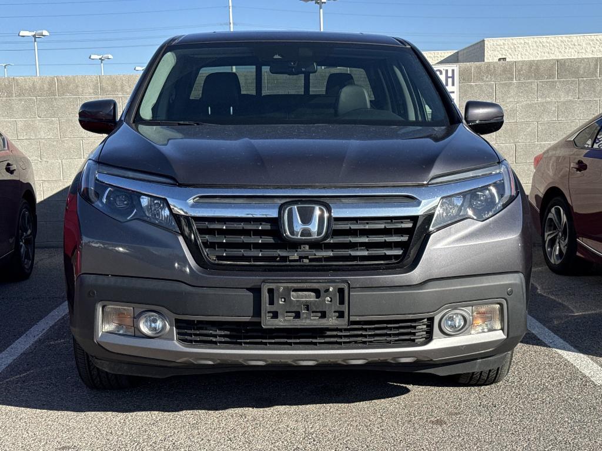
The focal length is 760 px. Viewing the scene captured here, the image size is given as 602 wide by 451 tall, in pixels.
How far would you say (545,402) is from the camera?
3449 mm

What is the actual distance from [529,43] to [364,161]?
130 ft

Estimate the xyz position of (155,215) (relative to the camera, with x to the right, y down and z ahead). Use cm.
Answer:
(-57, -4, 296)

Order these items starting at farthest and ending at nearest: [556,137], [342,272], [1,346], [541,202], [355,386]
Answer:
[556,137], [541,202], [1,346], [355,386], [342,272]

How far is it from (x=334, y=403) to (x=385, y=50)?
2209 mm

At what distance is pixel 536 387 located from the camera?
3.65 meters

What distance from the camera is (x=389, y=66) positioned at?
4.52 metres

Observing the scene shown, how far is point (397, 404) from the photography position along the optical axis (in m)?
3.43

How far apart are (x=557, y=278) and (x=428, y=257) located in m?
3.86

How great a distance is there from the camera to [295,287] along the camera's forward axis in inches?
113

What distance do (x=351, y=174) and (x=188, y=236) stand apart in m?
0.68

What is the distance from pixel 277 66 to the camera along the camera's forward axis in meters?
4.45

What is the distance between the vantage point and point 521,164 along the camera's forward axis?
8992mm

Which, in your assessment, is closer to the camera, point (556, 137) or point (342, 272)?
point (342, 272)

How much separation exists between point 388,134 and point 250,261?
1.01m

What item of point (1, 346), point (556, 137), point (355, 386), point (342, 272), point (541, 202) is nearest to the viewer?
point (342, 272)

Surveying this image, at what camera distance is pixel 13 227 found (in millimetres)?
6047

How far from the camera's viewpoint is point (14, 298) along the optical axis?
5.89 meters

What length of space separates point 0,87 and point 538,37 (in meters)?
35.9

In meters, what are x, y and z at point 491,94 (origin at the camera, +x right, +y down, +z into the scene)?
(2.23, -1.53, 8.91)

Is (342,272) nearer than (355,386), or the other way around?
(342,272)

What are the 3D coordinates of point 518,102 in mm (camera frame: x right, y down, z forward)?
(2546, -1440, 8891)

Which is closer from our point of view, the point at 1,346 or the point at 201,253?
the point at 201,253
